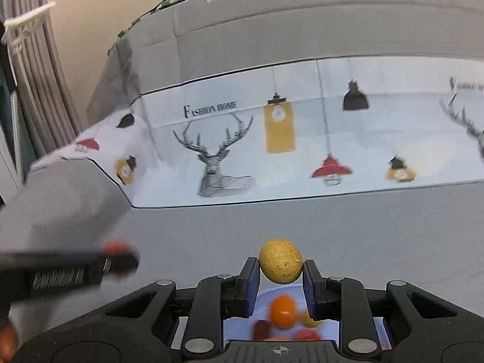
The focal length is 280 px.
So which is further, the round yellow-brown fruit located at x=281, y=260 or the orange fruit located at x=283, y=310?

orange fruit

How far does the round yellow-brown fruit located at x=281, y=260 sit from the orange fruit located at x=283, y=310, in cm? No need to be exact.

17

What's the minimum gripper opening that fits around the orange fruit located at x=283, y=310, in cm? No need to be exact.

3

